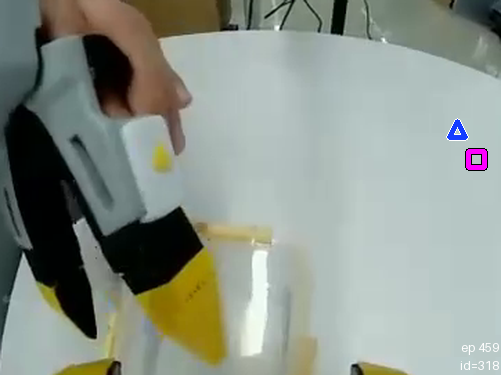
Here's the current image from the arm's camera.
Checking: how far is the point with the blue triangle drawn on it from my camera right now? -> The camera is 33.2 cm from the point with the blue triangle drawn on it.
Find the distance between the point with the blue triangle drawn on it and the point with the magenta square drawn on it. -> I get 5.4 cm.
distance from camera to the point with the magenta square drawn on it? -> The depth is 30.1 cm.
